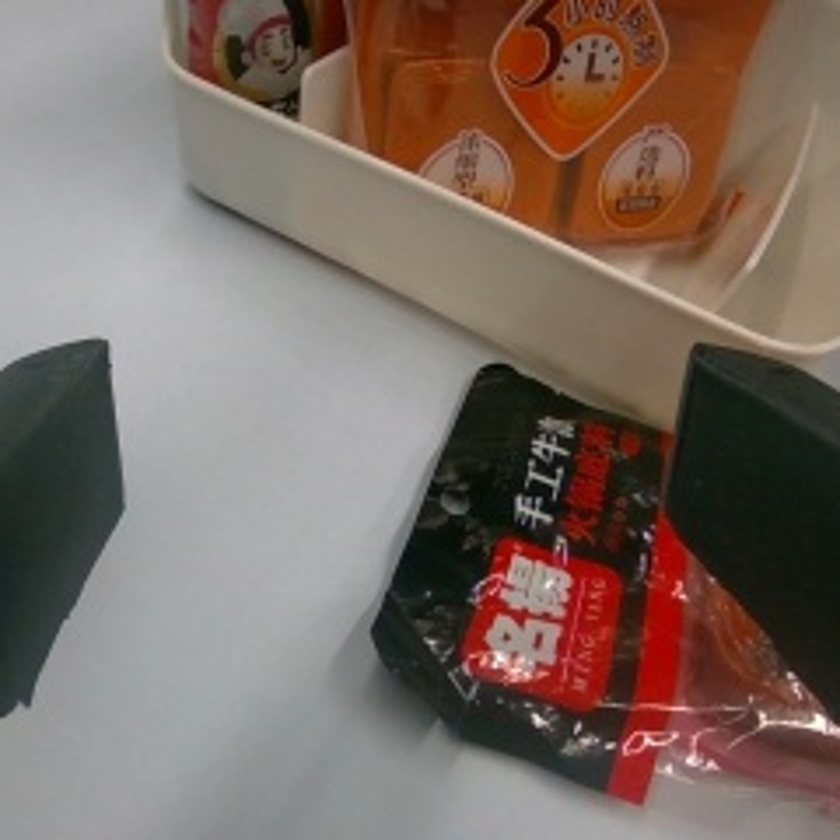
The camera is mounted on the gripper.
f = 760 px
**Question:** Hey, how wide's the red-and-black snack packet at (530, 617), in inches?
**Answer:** 2.7in or so.

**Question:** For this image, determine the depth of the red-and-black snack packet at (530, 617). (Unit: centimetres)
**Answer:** 18.2cm or so.

